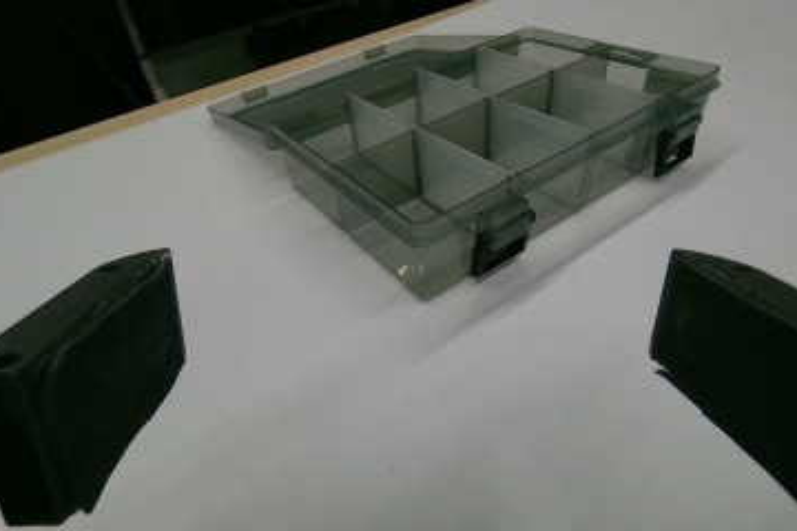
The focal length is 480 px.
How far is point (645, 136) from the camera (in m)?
0.228
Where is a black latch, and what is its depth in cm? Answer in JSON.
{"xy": [503, 224], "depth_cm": 18.5}
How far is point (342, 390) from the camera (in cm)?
17.1
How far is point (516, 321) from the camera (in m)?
0.185
